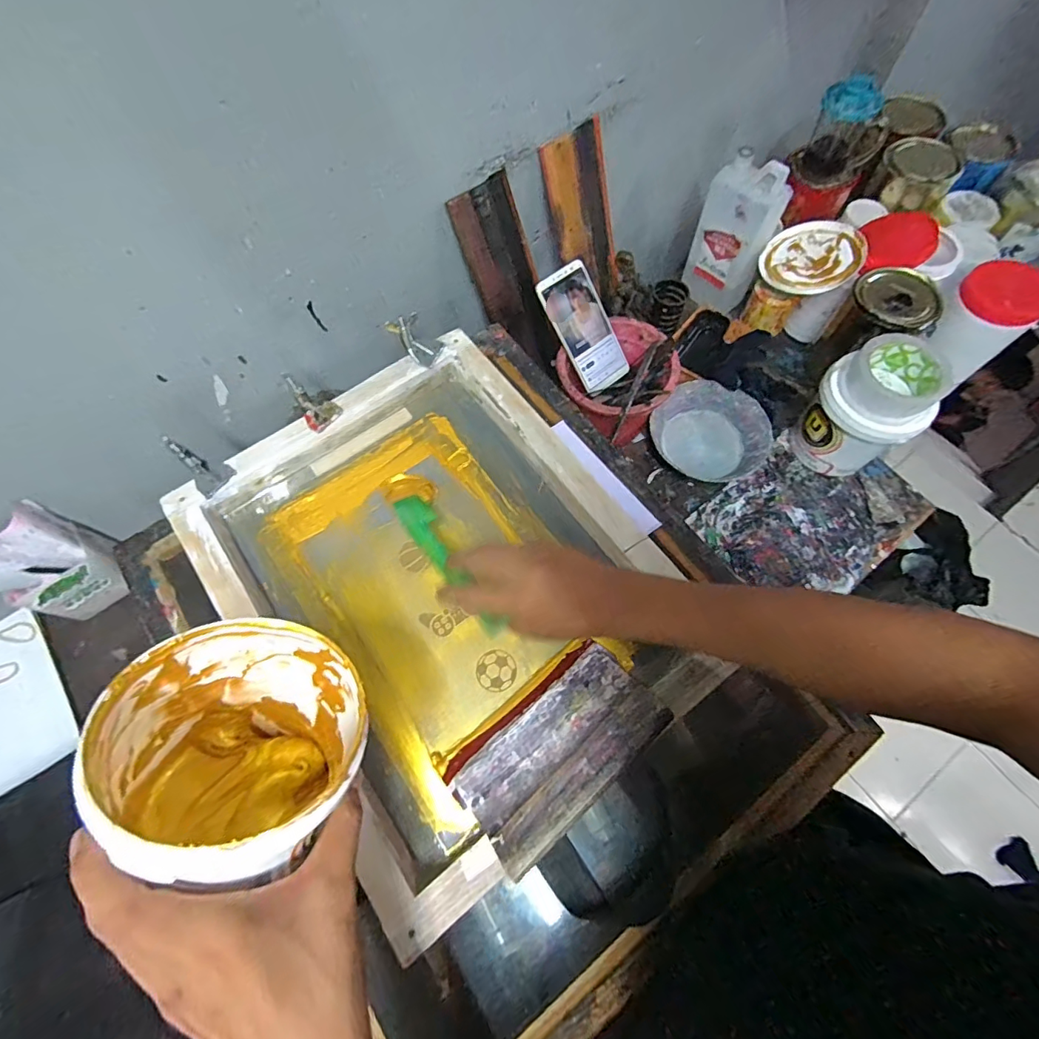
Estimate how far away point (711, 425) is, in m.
0.66
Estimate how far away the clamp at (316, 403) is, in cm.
50.8
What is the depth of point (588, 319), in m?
0.63
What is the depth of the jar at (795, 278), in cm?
73.8
